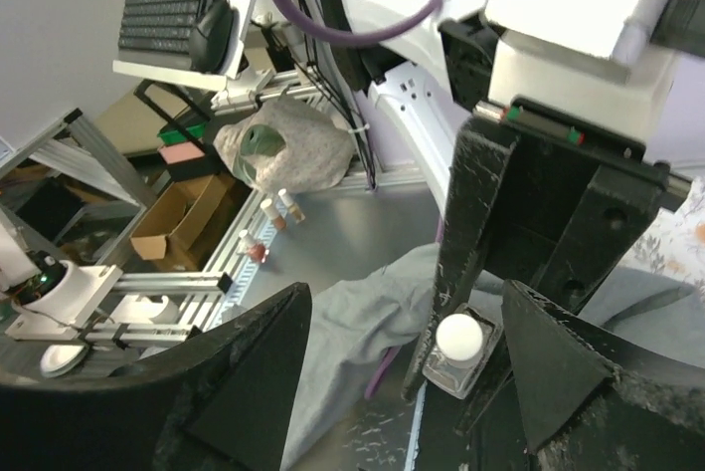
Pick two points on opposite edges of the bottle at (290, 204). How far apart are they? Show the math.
True size ≈ 6.8 cm
Edges: (280, 190), (302, 220)
Size in pixels = √((302 − 280)² + (220 − 190)²) = 37 px
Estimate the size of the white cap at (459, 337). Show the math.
True size ≈ 1.6 cm
Edges: (452, 362), (466, 314)
Size in pixels = √((466 − 452)² + (362 − 314)²) = 50 px
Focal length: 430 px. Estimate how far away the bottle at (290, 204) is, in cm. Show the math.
Distance from the camera = focal length × true size ÷ size in pixels = 430 × 6.8 ÷ 37 = 79.0 cm
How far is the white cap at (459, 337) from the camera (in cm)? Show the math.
Distance from the camera = focal length × true size ÷ size in pixels = 430 × 1.6 ÷ 50 = 13.8 cm
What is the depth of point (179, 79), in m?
0.650
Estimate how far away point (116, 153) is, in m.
2.027
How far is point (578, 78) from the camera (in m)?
0.141
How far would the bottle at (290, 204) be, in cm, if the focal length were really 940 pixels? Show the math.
Distance from the camera = focal length × true size ÷ size in pixels = 940 × 6.8 ÷ 37 = 172.8 cm
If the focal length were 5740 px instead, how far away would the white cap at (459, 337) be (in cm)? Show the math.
Distance from the camera = focal length × true size ÷ size in pixels = 5740 × 1.6 ÷ 50 = 183.7 cm
